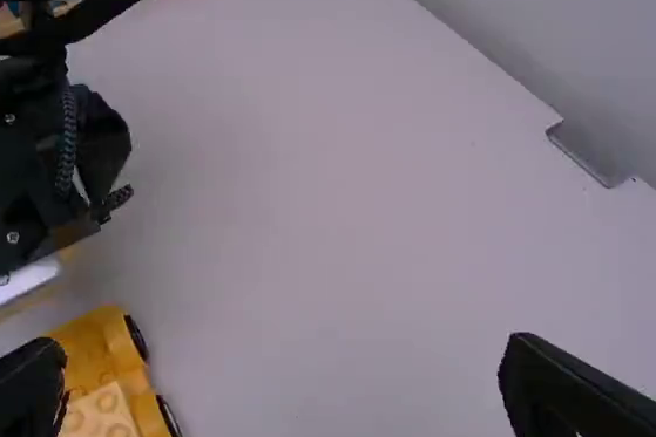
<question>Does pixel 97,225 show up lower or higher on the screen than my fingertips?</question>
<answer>higher</answer>
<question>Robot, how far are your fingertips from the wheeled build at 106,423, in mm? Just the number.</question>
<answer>156</answer>
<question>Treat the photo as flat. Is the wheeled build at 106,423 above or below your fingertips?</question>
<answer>below</answer>
